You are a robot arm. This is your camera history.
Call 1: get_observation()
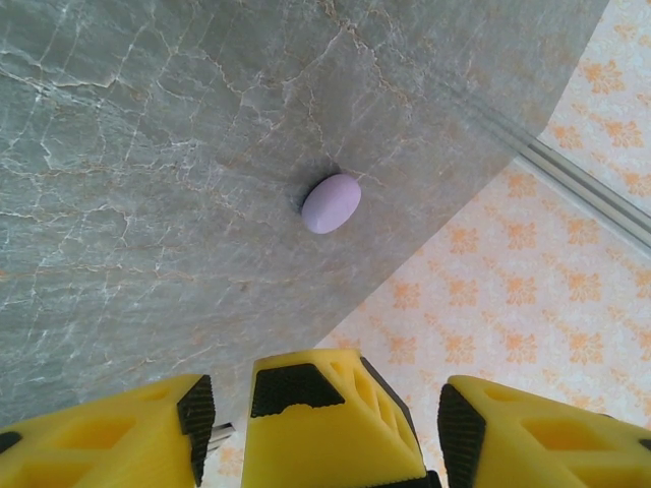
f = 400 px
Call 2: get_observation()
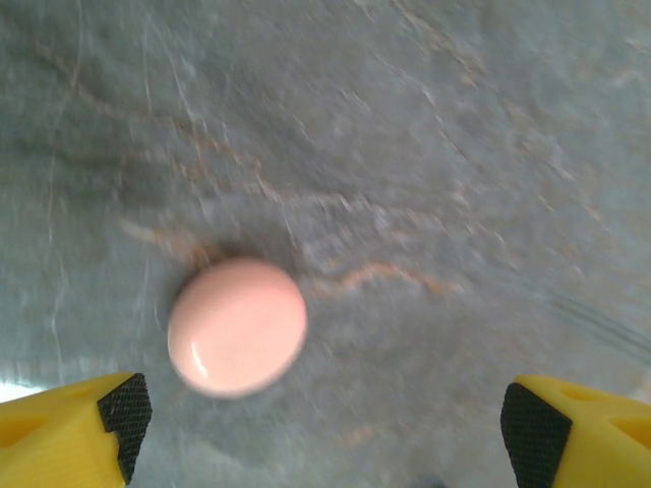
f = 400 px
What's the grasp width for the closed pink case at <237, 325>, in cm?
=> 4.9
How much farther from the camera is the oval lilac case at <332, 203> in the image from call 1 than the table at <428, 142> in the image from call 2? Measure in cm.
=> 10.9
